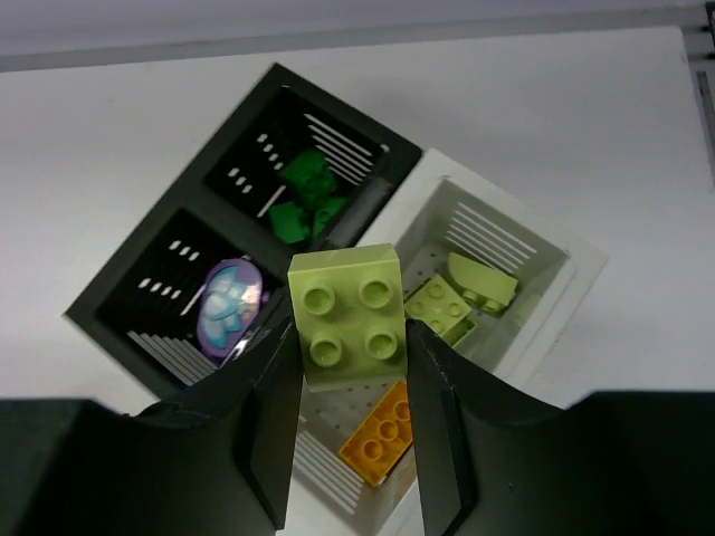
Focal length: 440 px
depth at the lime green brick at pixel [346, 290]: 125 mm
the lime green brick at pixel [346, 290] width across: 31 mm
